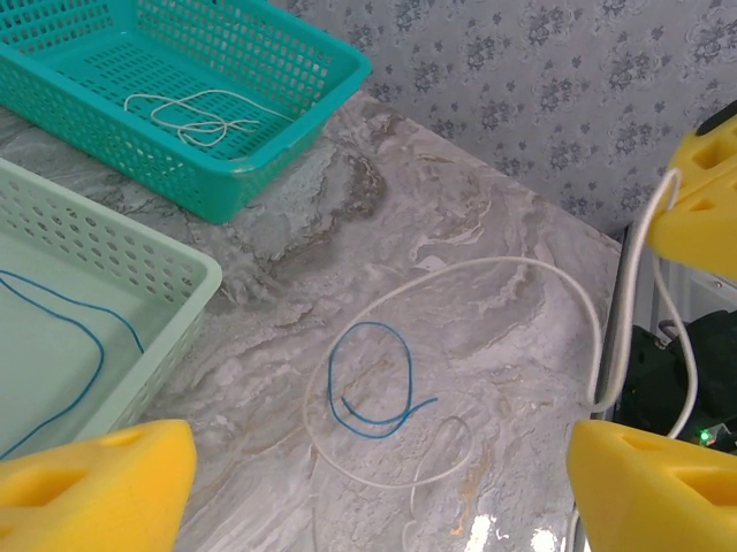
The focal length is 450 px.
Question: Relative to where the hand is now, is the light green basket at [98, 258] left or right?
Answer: left

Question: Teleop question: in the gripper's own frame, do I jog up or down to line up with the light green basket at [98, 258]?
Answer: down

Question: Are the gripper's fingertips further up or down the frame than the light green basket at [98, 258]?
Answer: down

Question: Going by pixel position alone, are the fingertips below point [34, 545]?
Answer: no

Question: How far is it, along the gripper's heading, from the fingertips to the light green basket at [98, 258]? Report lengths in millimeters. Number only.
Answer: 236

